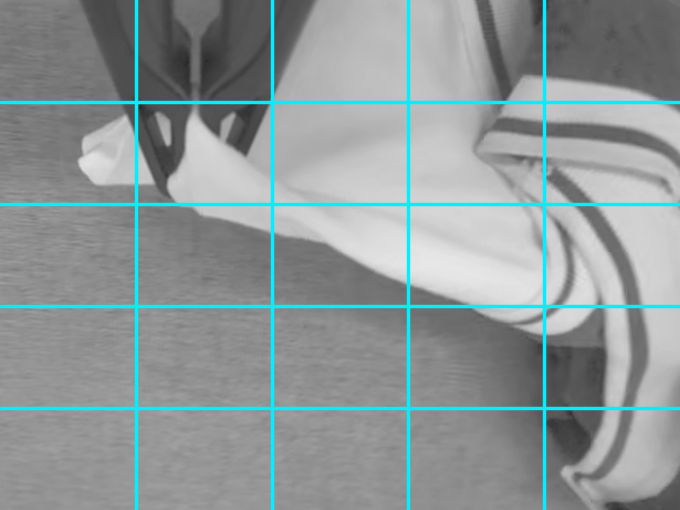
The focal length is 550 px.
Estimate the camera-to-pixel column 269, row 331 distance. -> 20.2 cm
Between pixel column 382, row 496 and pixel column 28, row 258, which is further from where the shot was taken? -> Pixel column 382, row 496
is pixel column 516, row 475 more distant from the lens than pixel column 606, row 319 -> Yes
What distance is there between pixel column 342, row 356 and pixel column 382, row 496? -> 7.1 cm
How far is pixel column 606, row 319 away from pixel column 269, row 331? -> 10.2 cm
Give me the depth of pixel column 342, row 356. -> 21.1 cm
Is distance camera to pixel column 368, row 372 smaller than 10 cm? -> No
